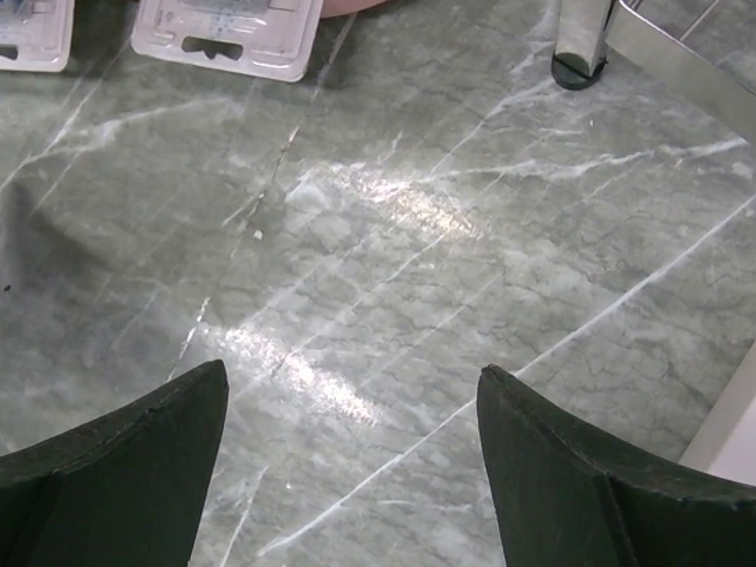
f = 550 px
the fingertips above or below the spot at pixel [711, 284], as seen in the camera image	Below.
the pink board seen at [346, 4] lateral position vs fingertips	0.6 cm left.
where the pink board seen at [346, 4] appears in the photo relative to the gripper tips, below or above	Above.
